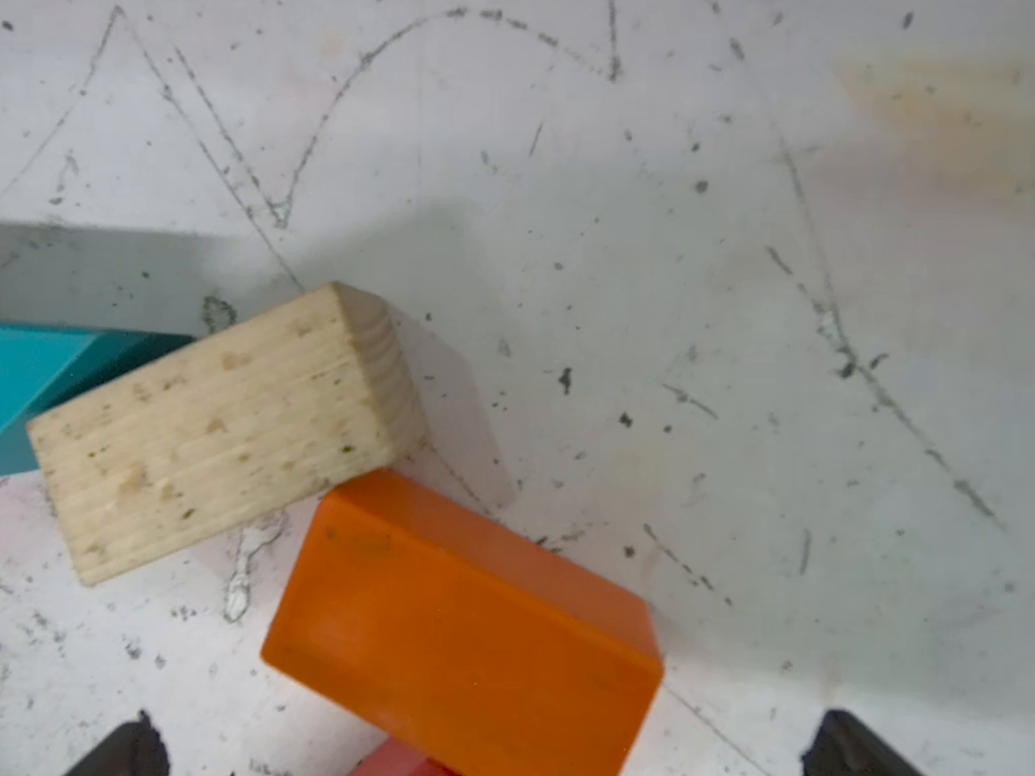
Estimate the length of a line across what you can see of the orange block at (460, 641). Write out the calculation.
True size ≈ 5.9 cm
Edges: (299, 559), (638, 732)
Size in pixels = √((638 − 299)² + (732 − 559)²) = 381 px
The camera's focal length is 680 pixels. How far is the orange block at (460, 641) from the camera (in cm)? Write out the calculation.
Depth = focal length × true size ÷ size in pixels = 680 × 5.9 ÷ 381 = 10.5 cm
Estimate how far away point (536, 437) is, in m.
0.135
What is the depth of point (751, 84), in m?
0.128
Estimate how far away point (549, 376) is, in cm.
13.4
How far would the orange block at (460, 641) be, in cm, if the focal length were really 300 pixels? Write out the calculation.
Depth = focal length × true size ÷ size in pixels = 300 × 5.9 ÷ 381 = 4.6 cm
